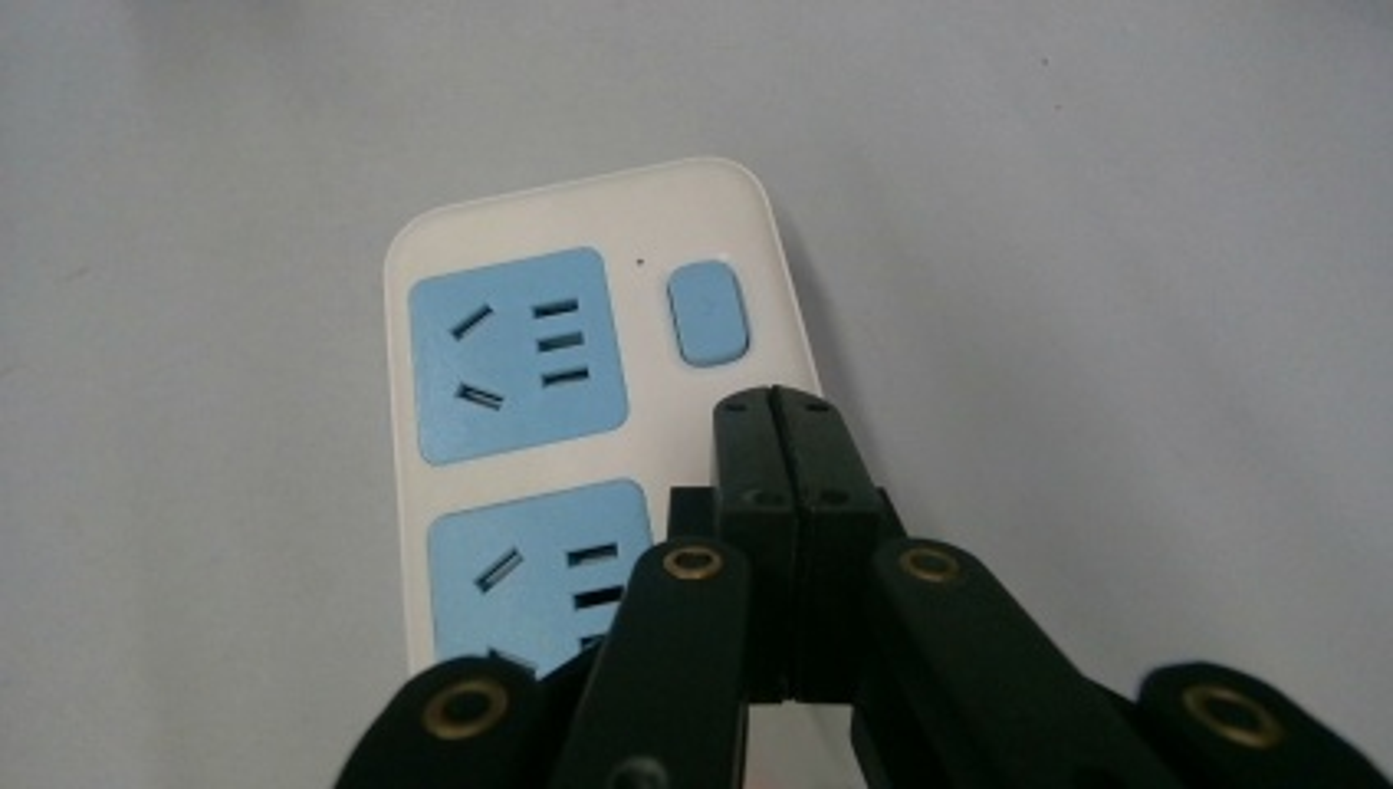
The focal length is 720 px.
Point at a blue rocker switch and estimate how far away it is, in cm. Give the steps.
Pixel: (707, 310)
Edges: (676, 320), (743, 305)
Apparent span = √((743 − 676)² + (320 − 305)²) = 69 px
Real span ≈ 1.1 cm
Distance = focal length × real span / apparent span = 720 × 1.1 / 69 = 11.5 cm
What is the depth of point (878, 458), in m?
0.140
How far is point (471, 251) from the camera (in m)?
0.126
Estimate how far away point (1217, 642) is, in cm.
12.6
